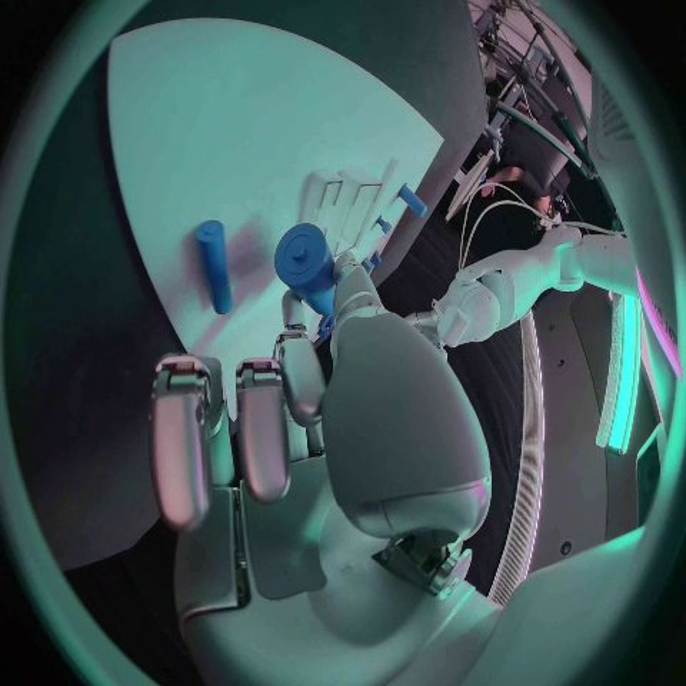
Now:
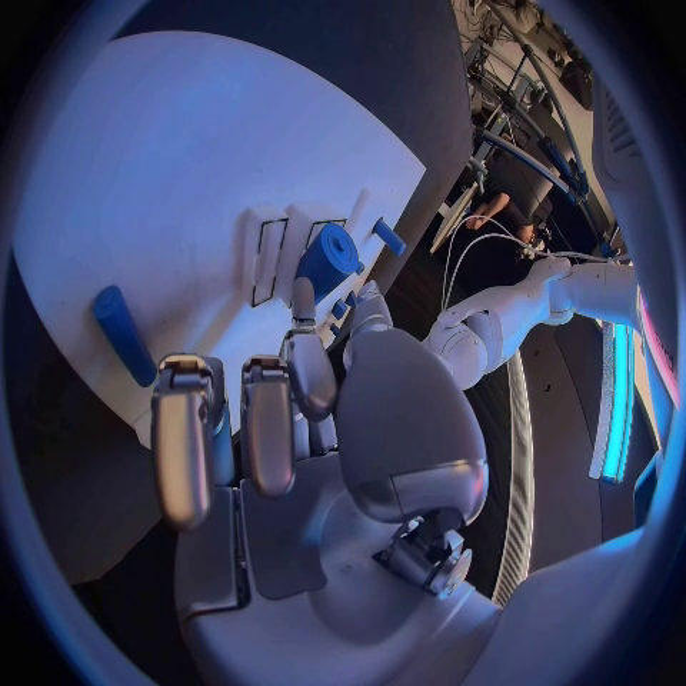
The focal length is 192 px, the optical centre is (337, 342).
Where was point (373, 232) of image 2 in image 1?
[398, 195]
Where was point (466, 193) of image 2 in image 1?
[482, 161]
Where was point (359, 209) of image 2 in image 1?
[388, 175]
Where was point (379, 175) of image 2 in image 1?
[405, 146]
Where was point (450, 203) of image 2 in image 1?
[466, 170]
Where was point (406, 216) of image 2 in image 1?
[426, 182]
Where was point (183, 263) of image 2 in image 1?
[265, 209]
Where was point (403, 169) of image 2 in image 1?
[424, 141]
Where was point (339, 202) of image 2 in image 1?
[374, 169]
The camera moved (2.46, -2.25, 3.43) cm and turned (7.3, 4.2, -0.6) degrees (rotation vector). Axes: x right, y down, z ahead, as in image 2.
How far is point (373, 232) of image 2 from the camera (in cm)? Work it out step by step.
Match in image 1: (398, 195)
Lens distortion: too large to triangulate
Depth by eye ≈ 23.7 cm
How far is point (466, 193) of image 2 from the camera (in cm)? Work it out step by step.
Match in image 1: (482, 161)
Lens distortion: too large to triangulate
Depth by eye ≈ 109.2 cm
